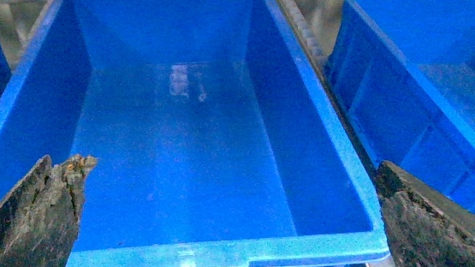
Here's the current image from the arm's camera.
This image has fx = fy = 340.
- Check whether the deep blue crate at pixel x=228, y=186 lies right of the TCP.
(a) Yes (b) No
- (a) Yes
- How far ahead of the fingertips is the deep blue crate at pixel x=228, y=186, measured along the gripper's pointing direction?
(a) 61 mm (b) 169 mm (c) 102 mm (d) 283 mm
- (d) 283 mm
